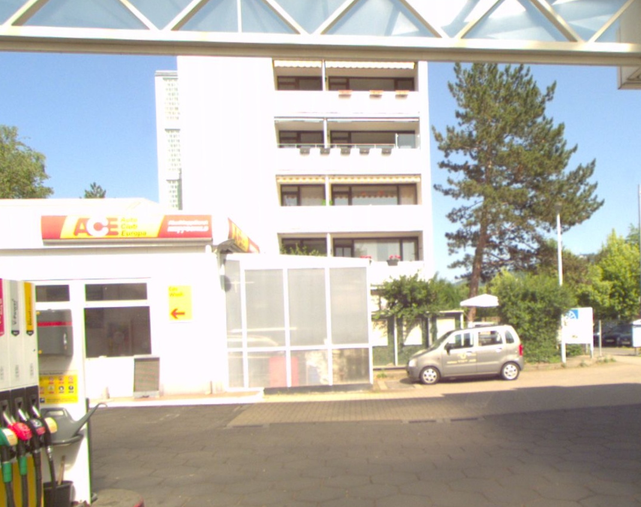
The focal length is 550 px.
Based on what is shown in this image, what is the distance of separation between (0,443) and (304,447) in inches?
195

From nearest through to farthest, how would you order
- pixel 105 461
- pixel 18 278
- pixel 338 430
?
pixel 105 461 → pixel 338 430 → pixel 18 278

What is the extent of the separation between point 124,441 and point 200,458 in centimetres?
207

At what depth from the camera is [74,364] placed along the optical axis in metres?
4.88

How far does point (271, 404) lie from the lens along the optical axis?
12.6m

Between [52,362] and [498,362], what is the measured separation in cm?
1270

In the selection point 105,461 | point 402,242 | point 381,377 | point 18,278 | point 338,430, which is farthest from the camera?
point 402,242

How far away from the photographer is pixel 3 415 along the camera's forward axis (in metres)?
3.77

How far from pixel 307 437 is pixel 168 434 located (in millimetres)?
2508

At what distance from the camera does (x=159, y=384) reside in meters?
13.3

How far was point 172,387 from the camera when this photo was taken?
13418mm

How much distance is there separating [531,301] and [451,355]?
14.6 feet

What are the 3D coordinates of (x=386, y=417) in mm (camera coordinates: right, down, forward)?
(1309, 3194, 10259)

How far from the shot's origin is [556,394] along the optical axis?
11.8 metres

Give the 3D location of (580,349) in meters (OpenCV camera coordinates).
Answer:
(10.44, 3.77, 20.19)

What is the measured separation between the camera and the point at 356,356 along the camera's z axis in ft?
45.1

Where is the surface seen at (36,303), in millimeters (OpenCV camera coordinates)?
(-6826, 1353, 14762)

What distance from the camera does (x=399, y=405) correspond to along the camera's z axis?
1159 cm

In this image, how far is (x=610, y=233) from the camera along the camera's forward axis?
164ft

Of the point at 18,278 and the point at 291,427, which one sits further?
the point at 18,278

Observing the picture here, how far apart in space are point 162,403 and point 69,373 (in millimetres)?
8741

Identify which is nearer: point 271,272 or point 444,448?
point 444,448

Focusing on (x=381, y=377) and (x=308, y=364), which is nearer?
(x=308, y=364)
